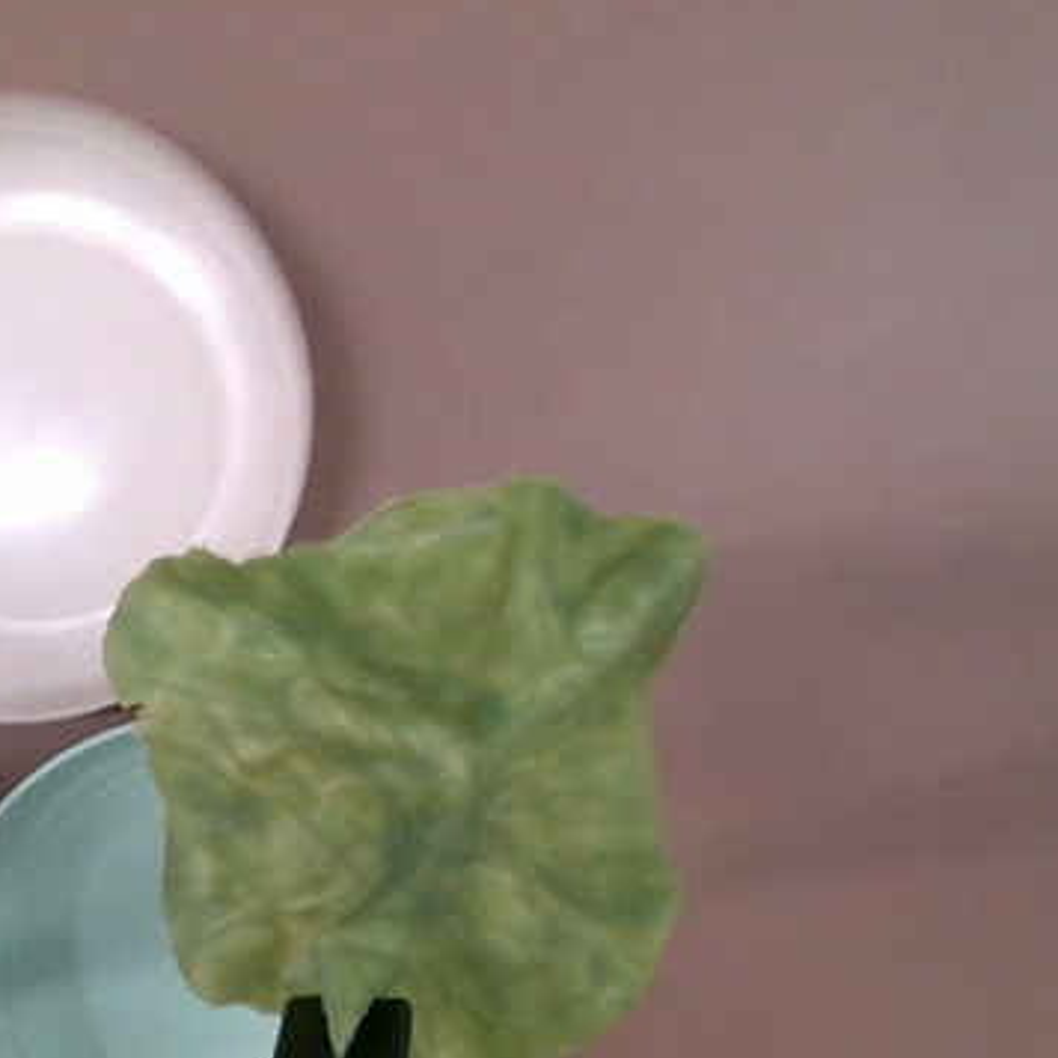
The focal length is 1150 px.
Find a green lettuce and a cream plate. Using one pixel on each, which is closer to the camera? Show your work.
Green lettuce: pixel (393, 717), depth ≈ 15.8 cm
Cream plate: pixel (10, 370), depth ≈ 38.1 cm
Comparison: 15.8 < 38.1
Closer to the camera: green lettuce
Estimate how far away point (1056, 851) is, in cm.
38.4
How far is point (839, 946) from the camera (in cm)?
39.0
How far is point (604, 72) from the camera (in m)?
0.373
